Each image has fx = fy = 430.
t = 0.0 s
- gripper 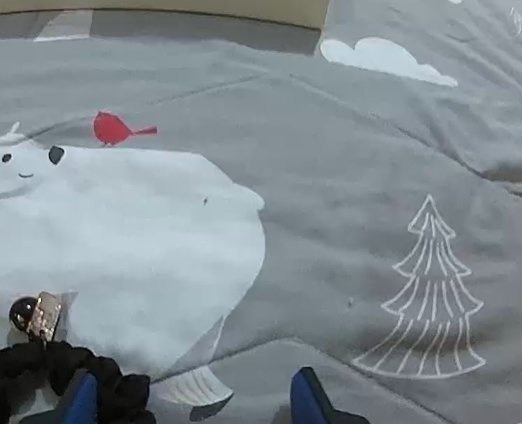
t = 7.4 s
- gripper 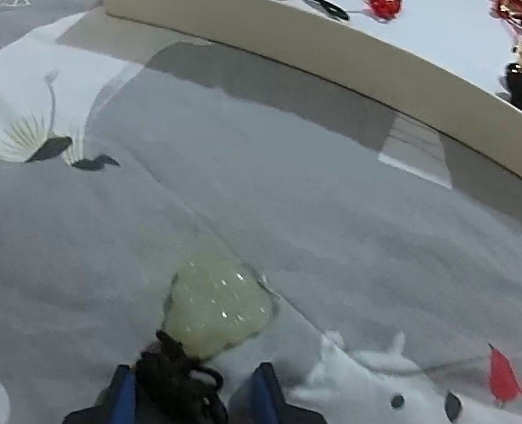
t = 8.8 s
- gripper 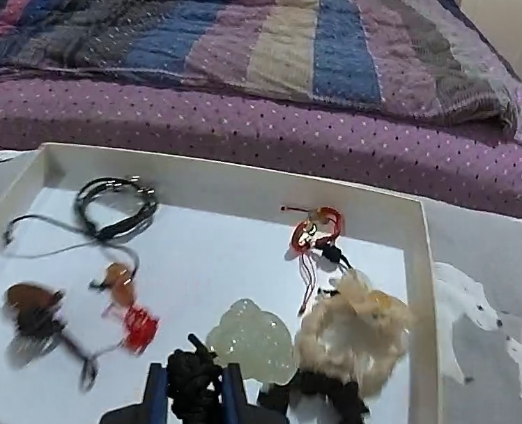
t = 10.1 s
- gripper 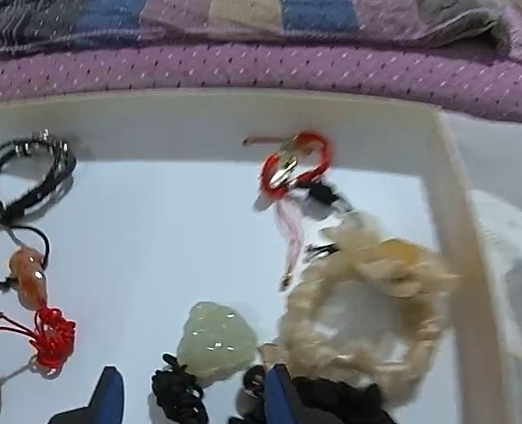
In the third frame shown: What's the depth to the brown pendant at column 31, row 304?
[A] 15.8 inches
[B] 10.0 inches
[B] 10.0 inches
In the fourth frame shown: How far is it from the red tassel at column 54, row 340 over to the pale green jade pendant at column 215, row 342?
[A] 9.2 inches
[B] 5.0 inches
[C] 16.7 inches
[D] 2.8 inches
[D] 2.8 inches
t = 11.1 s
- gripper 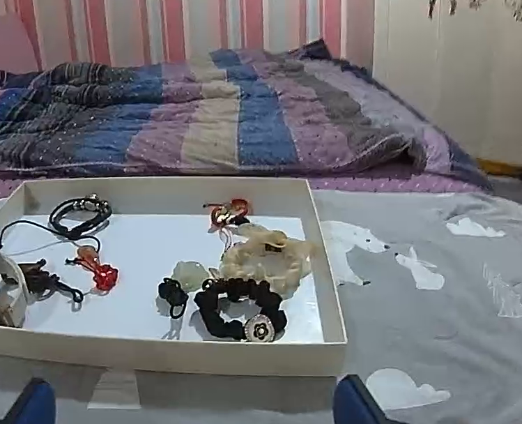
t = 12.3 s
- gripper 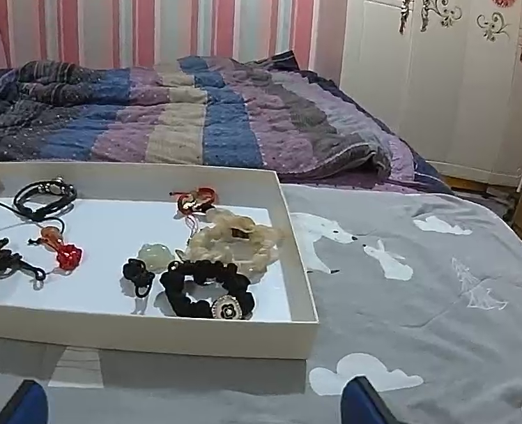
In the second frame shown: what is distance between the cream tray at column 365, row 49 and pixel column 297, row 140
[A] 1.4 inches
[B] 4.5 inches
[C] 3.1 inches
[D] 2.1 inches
[D] 2.1 inches
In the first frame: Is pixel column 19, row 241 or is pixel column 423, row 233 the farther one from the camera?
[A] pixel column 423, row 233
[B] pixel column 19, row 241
[A] pixel column 423, row 233
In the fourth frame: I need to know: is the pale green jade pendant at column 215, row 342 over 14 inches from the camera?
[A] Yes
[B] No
[B] No
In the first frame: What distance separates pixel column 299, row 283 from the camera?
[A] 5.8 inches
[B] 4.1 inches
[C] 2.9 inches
[A] 5.8 inches
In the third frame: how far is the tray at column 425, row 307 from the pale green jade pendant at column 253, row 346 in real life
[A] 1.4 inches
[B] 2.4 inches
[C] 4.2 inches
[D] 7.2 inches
[D] 7.2 inches
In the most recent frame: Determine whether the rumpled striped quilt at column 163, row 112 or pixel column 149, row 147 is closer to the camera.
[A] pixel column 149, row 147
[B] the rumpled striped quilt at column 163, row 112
[A] pixel column 149, row 147
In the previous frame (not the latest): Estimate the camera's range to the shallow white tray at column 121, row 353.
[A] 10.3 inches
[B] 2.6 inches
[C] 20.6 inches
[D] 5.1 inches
[A] 10.3 inches
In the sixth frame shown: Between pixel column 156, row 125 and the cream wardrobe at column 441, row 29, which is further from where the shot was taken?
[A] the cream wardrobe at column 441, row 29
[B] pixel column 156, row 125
[A] the cream wardrobe at column 441, row 29
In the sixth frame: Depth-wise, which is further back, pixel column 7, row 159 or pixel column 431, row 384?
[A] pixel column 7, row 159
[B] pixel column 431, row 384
[A] pixel column 7, row 159
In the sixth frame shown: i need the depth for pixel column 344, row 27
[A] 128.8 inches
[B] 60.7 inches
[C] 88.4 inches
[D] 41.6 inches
[C] 88.4 inches
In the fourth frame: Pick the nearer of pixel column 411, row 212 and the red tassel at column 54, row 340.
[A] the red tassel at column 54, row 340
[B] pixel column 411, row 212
[A] the red tassel at column 54, row 340
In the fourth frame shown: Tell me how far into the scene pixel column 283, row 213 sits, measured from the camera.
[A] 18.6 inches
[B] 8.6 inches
[B] 8.6 inches
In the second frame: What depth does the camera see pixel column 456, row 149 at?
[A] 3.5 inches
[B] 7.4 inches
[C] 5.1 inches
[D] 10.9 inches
[B] 7.4 inches
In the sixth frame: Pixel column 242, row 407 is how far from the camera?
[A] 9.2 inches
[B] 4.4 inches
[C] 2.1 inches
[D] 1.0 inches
[A] 9.2 inches
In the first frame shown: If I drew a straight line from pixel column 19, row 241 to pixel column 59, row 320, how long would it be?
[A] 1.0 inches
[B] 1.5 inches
[B] 1.5 inches
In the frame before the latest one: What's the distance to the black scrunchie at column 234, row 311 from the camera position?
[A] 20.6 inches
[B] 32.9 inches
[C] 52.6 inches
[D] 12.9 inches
[D] 12.9 inches
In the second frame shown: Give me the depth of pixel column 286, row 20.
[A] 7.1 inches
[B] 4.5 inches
[A] 7.1 inches
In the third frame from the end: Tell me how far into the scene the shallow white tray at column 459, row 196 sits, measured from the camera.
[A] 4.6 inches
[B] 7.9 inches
[B] 7.9 inches
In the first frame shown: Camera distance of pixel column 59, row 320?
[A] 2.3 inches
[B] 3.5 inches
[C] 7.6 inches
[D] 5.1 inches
[D] 5.1 inches
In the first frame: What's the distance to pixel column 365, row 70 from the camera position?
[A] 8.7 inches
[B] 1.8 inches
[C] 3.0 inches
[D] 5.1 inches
[A] 8.7 inches
